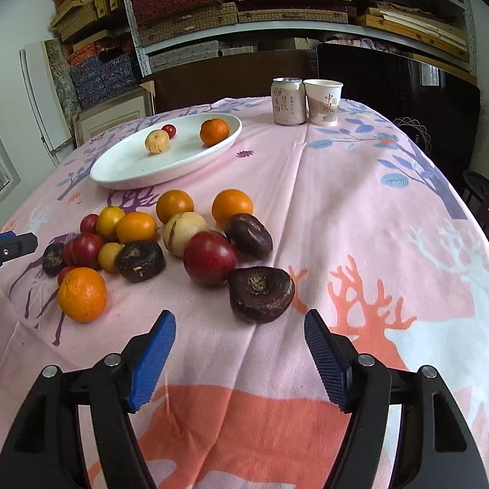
When adding a border on one side to centre the orange near x=82, y=294, which side is left without a border, left or right?
=> Right
Which direction, right or left from the camera's perspective, does the orange near x=82, y=294 travel if someone pushes it directly toward the dark red plum-like fruit near x=211, y=258?
=> Right
